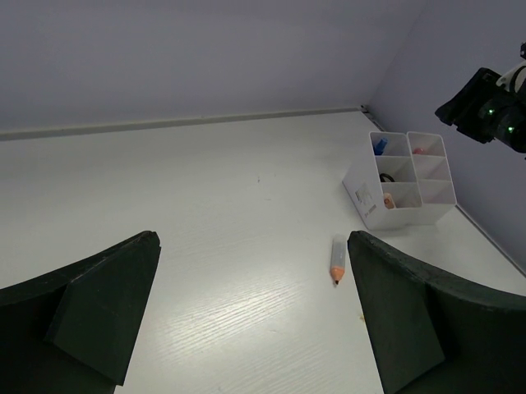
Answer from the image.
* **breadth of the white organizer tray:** 222 mm
